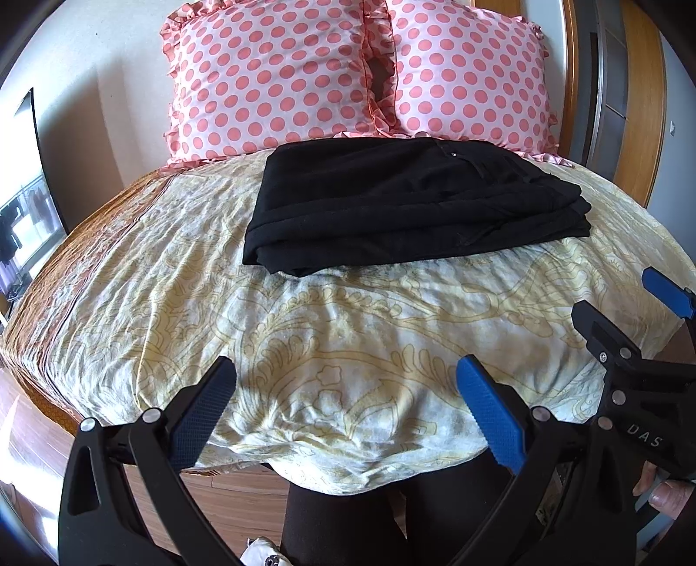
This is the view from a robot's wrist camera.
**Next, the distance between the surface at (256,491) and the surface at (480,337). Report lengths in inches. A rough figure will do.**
34 inches.

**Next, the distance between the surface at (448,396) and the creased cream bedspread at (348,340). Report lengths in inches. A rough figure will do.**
2 inches.

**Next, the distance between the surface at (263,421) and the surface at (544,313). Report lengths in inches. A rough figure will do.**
7 inches.

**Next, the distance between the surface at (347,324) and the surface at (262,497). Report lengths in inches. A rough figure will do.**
32 inches.

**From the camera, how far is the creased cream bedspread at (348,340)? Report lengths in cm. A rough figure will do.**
13 centimetres.

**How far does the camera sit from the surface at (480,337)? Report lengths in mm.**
128 millimetres.

